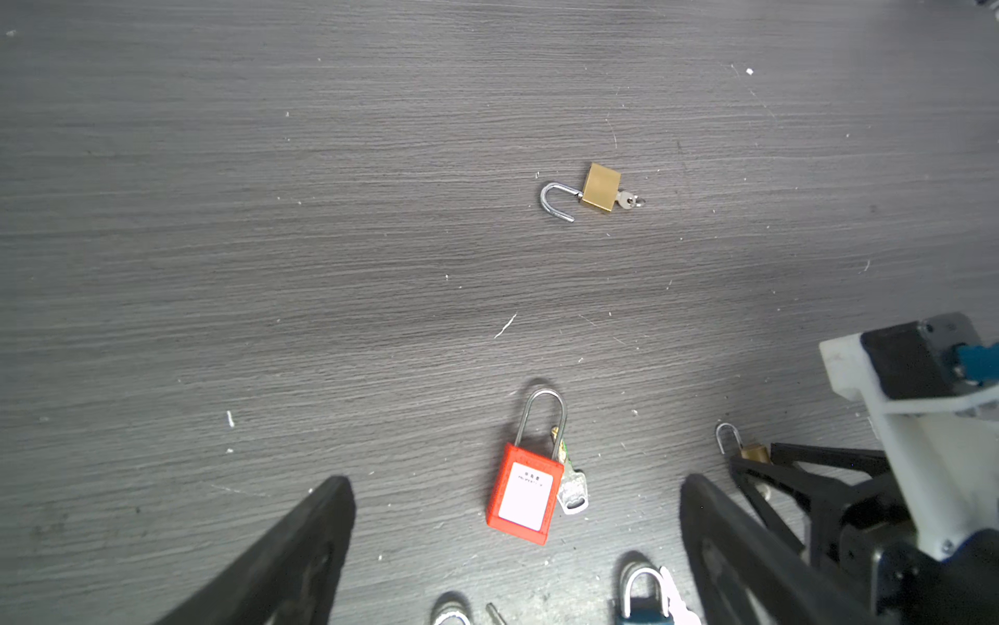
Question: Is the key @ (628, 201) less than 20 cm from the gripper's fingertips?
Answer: nope

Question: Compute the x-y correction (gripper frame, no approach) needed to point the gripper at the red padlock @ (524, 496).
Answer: right 0.9 cm, down 11.4 cm

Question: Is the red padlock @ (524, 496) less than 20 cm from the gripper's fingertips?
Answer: yep

